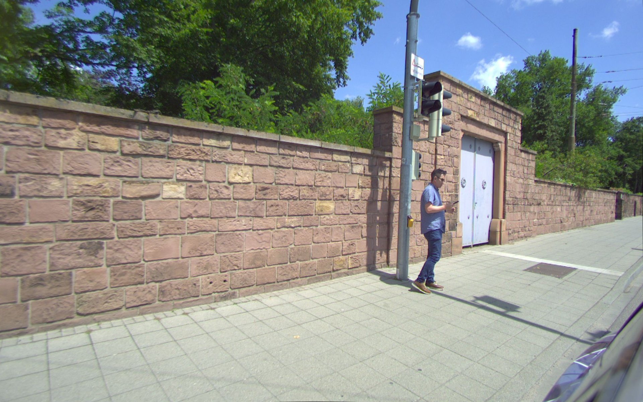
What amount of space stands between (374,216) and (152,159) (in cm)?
379

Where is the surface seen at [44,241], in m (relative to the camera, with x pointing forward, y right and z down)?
(3.04, -2.49, 0.39)

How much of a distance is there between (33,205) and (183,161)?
4.55 feet

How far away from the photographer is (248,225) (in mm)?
4409

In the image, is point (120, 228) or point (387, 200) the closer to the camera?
point (120, 228)

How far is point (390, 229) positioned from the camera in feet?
20.6

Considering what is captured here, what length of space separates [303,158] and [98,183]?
259cm

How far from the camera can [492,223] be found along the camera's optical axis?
962 centimetres

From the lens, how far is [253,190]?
14.5ft

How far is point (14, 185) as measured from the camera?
2.89m

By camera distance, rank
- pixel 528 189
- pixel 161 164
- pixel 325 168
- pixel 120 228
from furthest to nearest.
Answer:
pixel 528 189 → pixel 325 168 → pixel 161 164 → pixel 120 228

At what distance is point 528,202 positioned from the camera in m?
10.9

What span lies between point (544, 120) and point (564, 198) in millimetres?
20775

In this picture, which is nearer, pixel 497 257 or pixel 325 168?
pixel 325 168

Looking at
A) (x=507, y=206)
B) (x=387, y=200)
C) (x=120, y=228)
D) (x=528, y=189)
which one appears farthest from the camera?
(x=528, y=189)

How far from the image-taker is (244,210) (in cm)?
434

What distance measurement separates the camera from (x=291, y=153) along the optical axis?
482 cm

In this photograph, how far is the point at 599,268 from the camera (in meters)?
6.79

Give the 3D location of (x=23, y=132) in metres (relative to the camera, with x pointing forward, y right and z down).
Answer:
(2.91, -2.57, -0.54)

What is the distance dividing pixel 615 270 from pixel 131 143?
28.7 feet

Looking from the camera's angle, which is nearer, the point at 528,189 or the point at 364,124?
the point at 364,124

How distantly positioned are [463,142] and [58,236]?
8.38 meters

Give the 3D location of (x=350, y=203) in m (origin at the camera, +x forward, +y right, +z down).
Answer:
(5.62, 0.57, 0.11)
